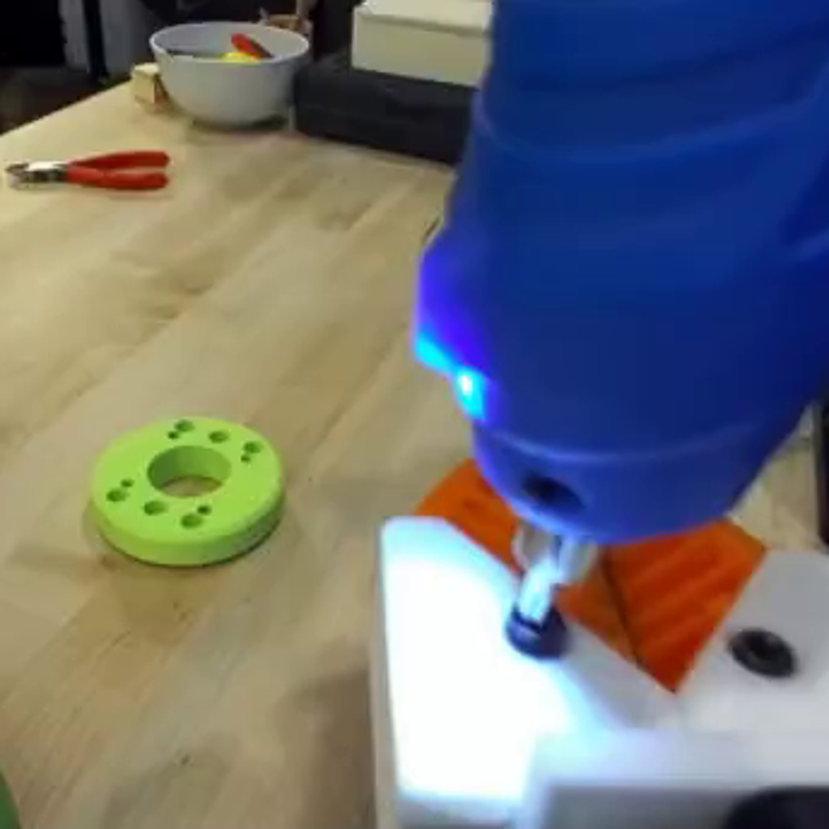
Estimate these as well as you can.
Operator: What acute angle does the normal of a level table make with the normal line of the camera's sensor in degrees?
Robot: around 54°
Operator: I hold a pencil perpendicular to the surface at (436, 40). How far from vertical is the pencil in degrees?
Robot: around 89°
